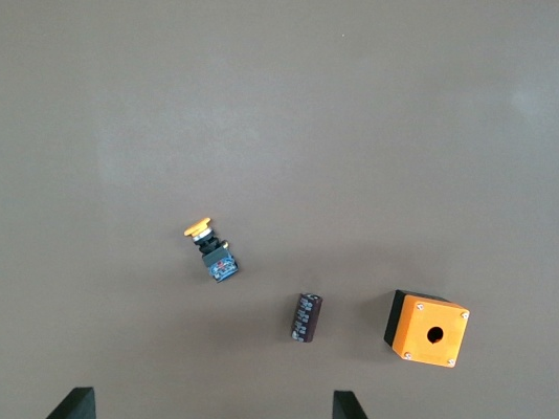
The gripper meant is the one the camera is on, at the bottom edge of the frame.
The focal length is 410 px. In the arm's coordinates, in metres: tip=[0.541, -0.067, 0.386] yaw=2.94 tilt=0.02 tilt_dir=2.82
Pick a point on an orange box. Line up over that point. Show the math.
Orange box: pixel (426, 325)
Spot straight below the gripper: (228, 266)
Error right in the image ≈ 0.247 m
Error up in the image ≈ -0.074 m
Image right, in the arm's axes = (cos(yaw), sin(yaw)) = (cos(2.94), sin(2.94)) = (-0.980, 0.200)
Image up, in the arm's axes = (-sin(yaw), cos(yaw)) = (-0.200, -0.980)
Move = error right · image right + error up · image up = 0.247 · (-0.980, 0.200) + (-0.074) · (-0.200, -0.980) = (-0.227, 0.122) m
Goal = tip + move = (0.541, -0.067) + (-0.227, 0.122) = (0.314, 0.055) m
Length of the move = √((-0.227)² + 0.122²) = 0.258 m
Lined up before the move (within 0.02 m)? 0.258 ≥ 0.02, so no
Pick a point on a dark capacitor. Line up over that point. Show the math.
Dark capacitor: pixel (308, 309)
Spot straight below the gripper: (228, 266)
Error right in the image ≈ 0.104 m
Error up in the image ≈ -0.060 m
Image right, in the arm's axes = (cos(yaw), sin(yaw)) = (cos(2.94), sin(2.94)) = (-0.980, 0.200)
Image up, in the arm's axes = (-sin(yaw), cos(yaw)) = (-0.200, -0.980)
Move = error right · image right + error up · image up = 0.104 · (-0.980, 0.200) + (-0.060) · (-0.200, -0.980) = (-0.090, 0.080) m
Goal = tip + move = (0.541, -0.067) + (-0.090, 0.080) = (0.451, 0.013) m
Length of the move = √((-0.090)² + 0.080²) = 0.120 m
Lined up before the move (within 0.02 m)? 0.120 ≥ 0.02, so no
